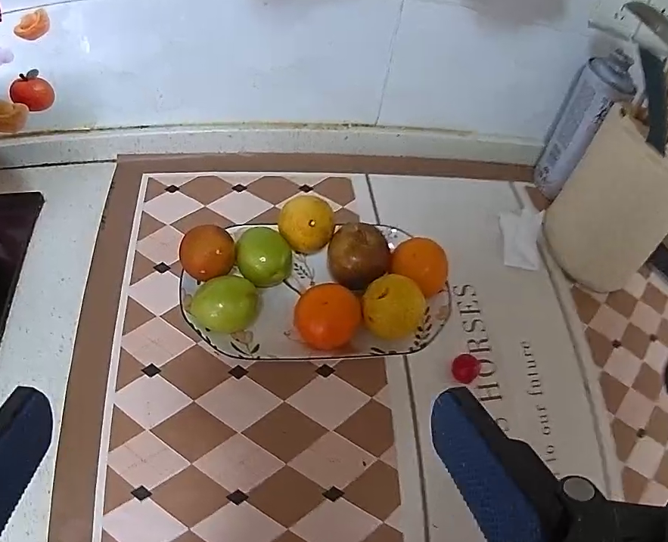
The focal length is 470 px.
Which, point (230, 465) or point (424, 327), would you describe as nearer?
point (230, 465)

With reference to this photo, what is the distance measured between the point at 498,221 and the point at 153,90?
0.47 meters

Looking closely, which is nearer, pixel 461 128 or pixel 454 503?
pixel 454 503

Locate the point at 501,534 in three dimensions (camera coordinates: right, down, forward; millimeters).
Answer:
(36, 52, 79)

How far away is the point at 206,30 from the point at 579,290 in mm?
553

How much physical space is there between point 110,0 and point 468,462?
50.6 centimetres

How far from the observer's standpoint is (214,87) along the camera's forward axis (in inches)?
20.04

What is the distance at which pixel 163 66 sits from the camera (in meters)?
0.47

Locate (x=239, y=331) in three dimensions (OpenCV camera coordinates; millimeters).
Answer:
(-90, 58, 436)

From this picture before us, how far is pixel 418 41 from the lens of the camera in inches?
19.49

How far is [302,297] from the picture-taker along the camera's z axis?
0.43 meters

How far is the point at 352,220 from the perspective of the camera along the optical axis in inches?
21.83

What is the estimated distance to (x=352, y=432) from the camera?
0.41m

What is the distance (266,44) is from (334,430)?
0.41 m

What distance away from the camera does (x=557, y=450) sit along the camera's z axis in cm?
42.7

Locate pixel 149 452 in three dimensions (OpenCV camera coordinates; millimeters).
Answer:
(-156, 163, 364)

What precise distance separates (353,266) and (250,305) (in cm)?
10.6

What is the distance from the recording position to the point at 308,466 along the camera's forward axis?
38.5 cm

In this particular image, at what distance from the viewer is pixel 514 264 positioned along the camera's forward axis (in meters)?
0.55

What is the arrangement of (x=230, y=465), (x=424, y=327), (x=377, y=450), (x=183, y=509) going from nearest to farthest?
(x=183, y=509) < (x=230, y=465) < (x=377, y=450) < (x=424, y=327)

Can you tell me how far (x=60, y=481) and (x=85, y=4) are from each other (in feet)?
1.58

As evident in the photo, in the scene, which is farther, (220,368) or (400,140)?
(400,140)

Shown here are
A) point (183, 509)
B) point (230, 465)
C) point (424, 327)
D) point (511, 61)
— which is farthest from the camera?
point (511, 61)
